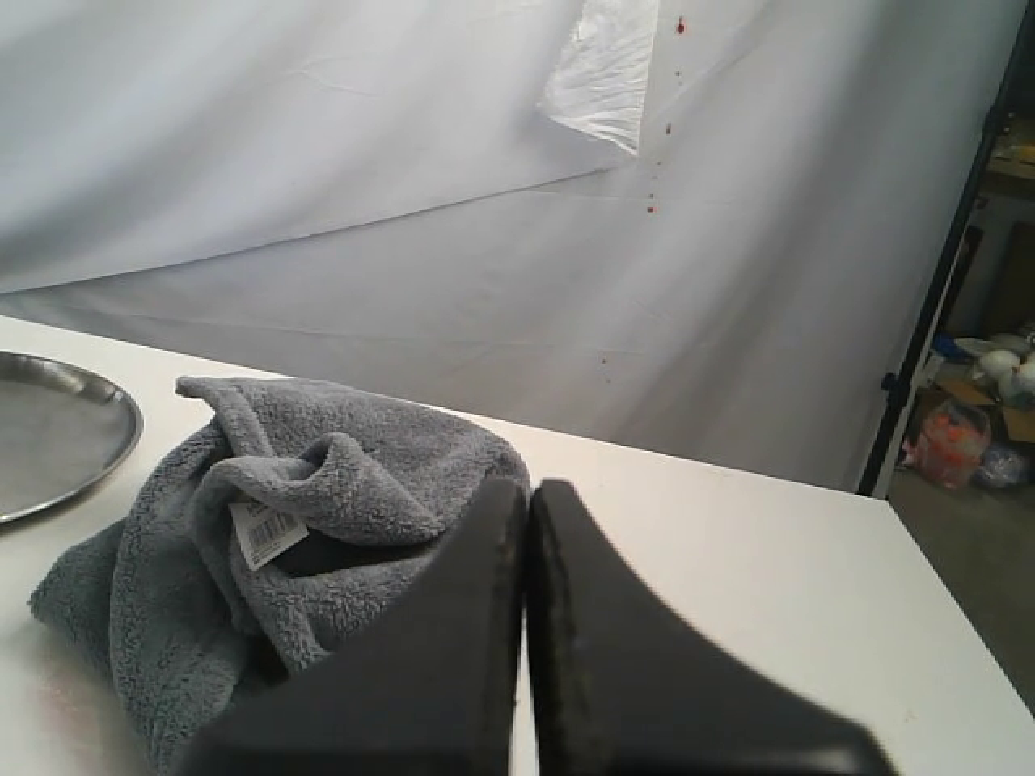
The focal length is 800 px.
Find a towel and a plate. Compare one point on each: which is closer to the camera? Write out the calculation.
Towel: pixel (159, 598), depth ≈ 37.2 cm
Plate: pixel (70, 424), depth ≈ 57.8 cm
Compare the depths: 37.2 < 57.8
Answer: towel
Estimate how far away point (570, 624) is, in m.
0.077
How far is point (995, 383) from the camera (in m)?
2.245
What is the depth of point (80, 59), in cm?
113.5
